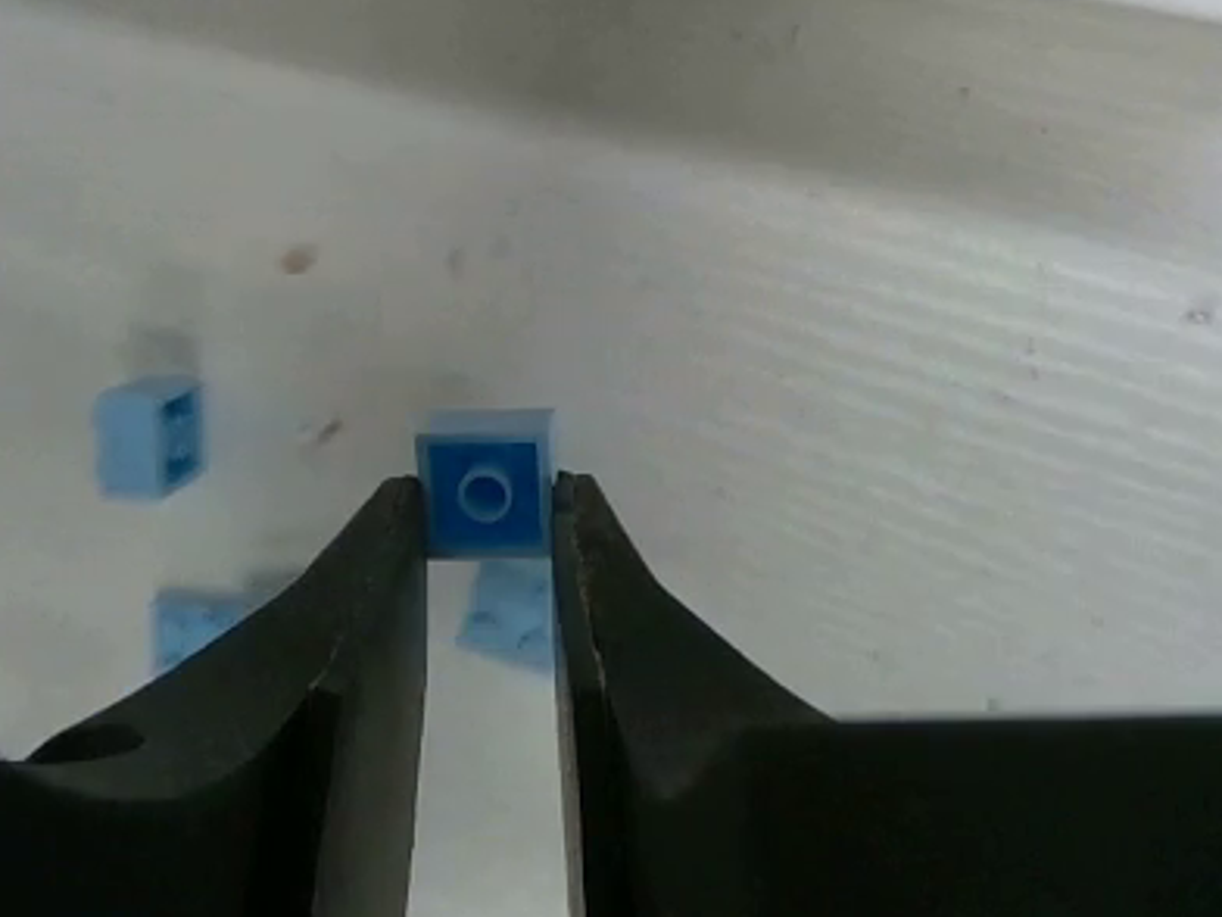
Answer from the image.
the pale blue lego @ (144,416) span across: 16 mm
sensor-to-pale blue lego @ (144,416) distance: 181 mm
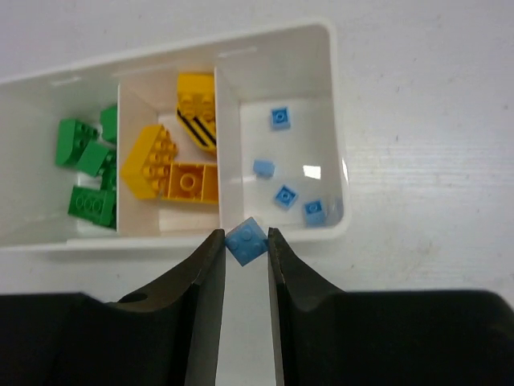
sensor-to-pale blue lego @ (246,240) distance: 147 mm
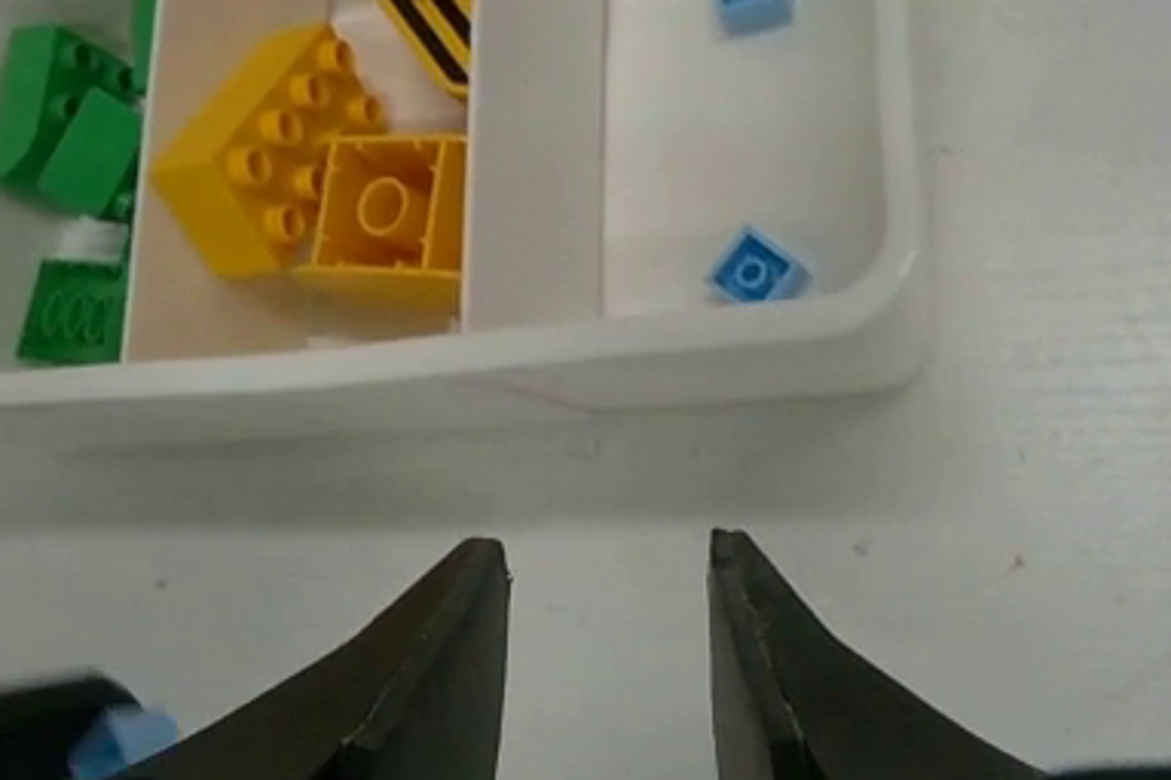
sensor-to-yellow brick @ (236,175) distance: 265 mm
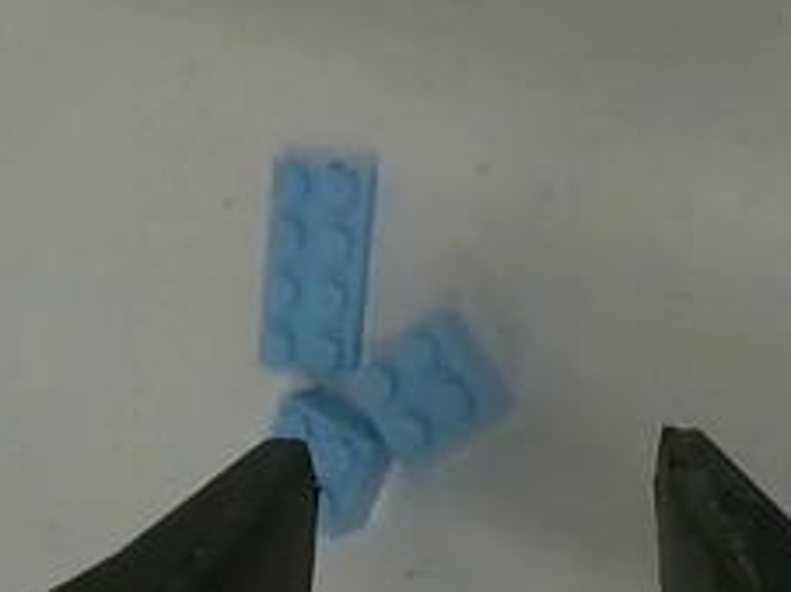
sensor-to-pale blue lego @ (327,190) distance: 199 mm
